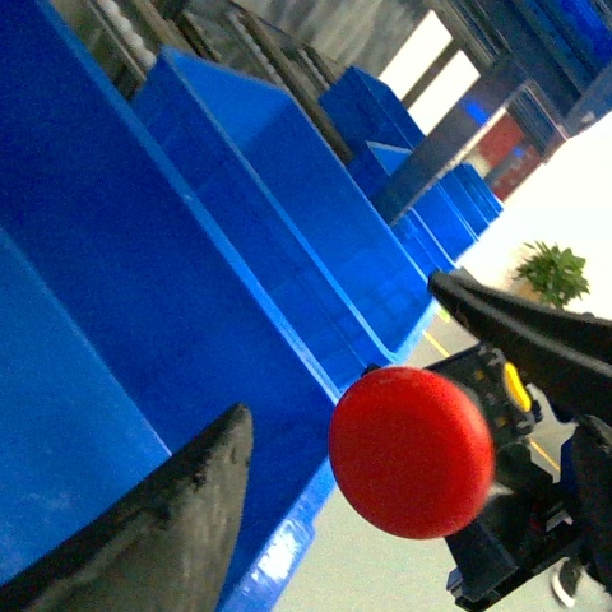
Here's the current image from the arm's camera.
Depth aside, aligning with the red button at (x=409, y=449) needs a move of 3 mm right and 21 mm down.
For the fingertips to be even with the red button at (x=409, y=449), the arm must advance 13 mm.
